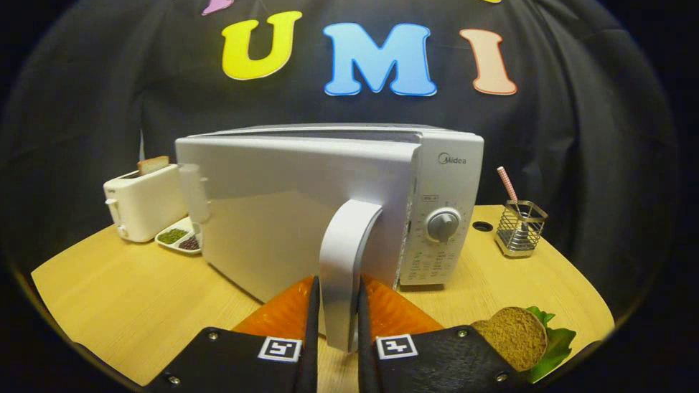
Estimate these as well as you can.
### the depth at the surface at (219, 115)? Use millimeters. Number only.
695

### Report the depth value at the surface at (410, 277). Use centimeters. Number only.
30.5

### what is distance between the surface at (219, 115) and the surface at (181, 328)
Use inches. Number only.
30.2

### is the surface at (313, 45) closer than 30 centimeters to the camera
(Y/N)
N

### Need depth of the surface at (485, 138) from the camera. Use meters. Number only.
0.623

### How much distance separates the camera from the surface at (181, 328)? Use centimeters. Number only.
20.3

